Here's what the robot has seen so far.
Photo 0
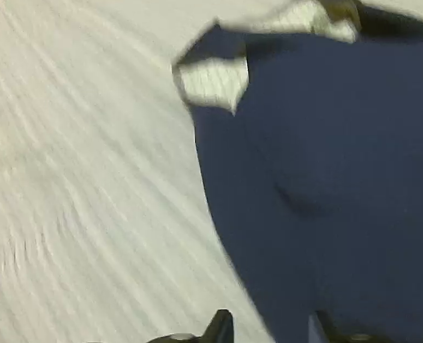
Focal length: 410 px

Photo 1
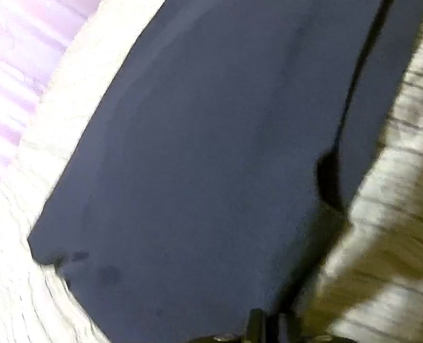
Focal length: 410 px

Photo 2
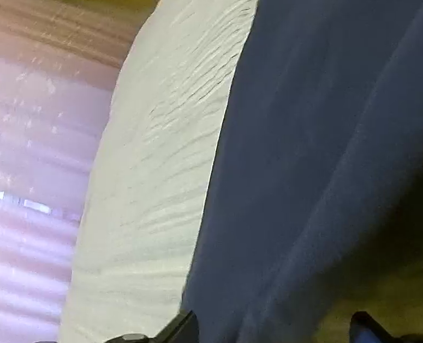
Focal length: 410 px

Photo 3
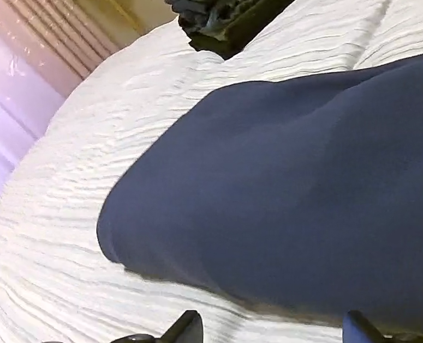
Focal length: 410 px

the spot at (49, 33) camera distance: 1.987m
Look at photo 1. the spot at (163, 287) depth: 0.214m
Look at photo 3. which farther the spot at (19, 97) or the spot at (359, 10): The spot at (19, 97)
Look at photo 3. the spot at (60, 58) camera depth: 2.035m
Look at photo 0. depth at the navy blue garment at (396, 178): 0.378m
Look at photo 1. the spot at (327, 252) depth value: 0.163m
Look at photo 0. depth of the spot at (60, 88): 0.645m
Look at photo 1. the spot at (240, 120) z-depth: 0.222m
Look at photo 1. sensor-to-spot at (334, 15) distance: 0.205m
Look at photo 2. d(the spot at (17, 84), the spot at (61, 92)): 0.240m
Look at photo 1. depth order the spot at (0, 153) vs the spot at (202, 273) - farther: The spot at (0, 153)
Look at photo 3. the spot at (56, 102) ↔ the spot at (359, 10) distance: 1.841m
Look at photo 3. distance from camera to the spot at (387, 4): 0.470m
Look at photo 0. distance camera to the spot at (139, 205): 0.457m
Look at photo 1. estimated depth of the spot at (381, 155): 0.164m
